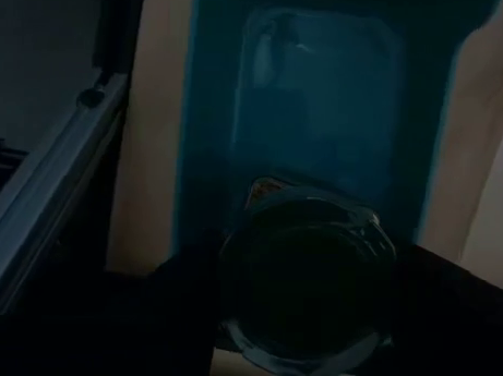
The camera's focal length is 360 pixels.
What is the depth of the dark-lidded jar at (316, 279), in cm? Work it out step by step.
Real size ≈ 4.2 cm
Opposite edges: (218, 270), (392, 287)
Size in pixels = √((392 − 218)² + (287 − 270)²) = 175 px
Depth = focal length × real size ÷ size in pixels = 360 × 4.2 ÷ 175 = 8.6 cm
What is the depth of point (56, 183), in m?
0.150
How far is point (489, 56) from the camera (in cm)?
18.0
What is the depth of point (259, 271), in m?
0.082
